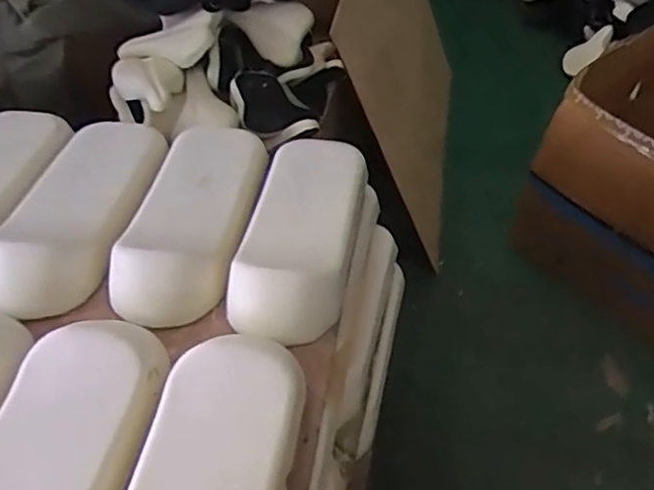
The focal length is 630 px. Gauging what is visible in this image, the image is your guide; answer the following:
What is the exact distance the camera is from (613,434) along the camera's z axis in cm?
148.2

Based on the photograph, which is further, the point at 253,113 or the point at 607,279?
the point at 607,279

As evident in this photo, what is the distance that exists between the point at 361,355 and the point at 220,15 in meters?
0.75

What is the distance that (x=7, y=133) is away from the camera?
1.12 metres

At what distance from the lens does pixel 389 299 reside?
1122mm

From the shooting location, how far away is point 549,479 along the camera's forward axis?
1.39 metres

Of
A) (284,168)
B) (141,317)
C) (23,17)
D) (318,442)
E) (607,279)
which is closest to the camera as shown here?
(318,442)

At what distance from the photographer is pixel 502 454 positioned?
1.42 metres

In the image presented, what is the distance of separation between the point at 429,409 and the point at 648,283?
612 mm

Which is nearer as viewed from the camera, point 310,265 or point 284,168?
point 310,265

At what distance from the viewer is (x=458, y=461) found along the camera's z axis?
140.4 cm

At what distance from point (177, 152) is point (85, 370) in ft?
1.51

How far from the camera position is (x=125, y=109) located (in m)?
1.28

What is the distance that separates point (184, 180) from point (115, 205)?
0.382 ft

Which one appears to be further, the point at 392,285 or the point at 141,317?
the point at 392,285

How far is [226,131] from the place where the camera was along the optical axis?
1.14 m

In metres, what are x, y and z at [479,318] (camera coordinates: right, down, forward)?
(0.414, 0.200, 1.681)

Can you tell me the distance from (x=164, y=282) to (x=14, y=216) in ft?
0.87

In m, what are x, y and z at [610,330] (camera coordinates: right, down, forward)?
(0.712, 0.215, 1.536)

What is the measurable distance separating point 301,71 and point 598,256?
0.87m

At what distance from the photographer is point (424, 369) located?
1560 millimetres

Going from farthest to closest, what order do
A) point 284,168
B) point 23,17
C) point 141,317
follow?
point 23,17
point 284,168
point 141,317

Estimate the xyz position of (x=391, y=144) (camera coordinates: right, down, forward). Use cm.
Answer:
(16.6, -25.9, 160.9)
